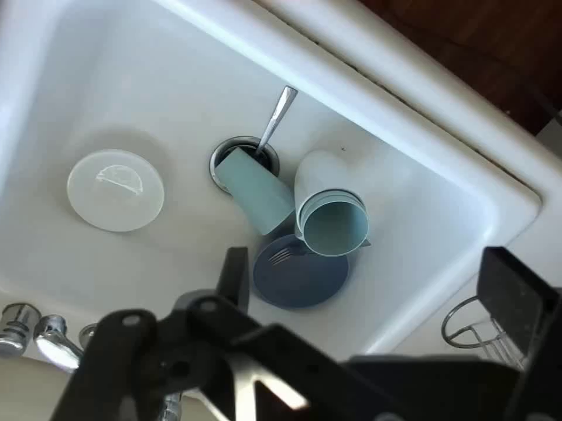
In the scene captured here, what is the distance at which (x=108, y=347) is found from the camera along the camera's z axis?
0.098 m

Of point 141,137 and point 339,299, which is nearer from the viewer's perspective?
point 141,137

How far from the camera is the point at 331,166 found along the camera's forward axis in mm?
624

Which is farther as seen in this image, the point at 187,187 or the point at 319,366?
the point at 187,187

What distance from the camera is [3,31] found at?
0.389m

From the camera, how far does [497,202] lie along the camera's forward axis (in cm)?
53.4

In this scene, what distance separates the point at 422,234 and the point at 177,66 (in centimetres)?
44.1

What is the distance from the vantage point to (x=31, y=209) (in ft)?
1.964

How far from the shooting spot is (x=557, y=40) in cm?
134.2

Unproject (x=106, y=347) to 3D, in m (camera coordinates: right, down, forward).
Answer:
(-0.040, 0.031, 0.098)

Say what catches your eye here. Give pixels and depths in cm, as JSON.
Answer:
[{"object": "utensil", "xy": [278, 113], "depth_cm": 64.8}, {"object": "light blue cup", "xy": [256, 190], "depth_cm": 65.7}, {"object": "white dish", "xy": [116, 190], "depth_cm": 67.2}, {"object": "dark blue dish", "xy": [301, 278], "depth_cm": 80.7}]

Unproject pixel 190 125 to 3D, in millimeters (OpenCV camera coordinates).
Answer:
(-136, -129, 649)

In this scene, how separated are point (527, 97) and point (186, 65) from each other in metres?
1.280

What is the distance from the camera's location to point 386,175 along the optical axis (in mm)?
724

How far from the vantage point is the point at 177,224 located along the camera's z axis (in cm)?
74.7

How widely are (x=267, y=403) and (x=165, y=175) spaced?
0.628 m

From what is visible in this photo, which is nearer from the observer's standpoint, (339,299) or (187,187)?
(187,187)

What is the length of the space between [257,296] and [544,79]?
1.241 meters
